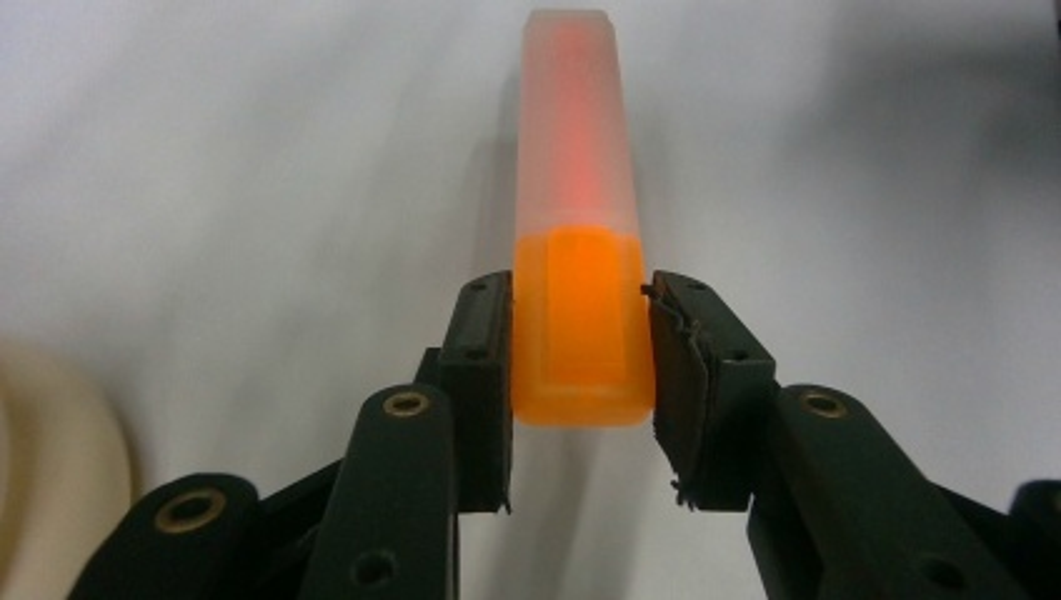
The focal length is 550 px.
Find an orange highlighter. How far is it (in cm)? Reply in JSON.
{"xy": [584, 376], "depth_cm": 8.1}
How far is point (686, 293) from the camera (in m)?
0.086
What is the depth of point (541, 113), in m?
0.112
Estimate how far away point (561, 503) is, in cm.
13.2
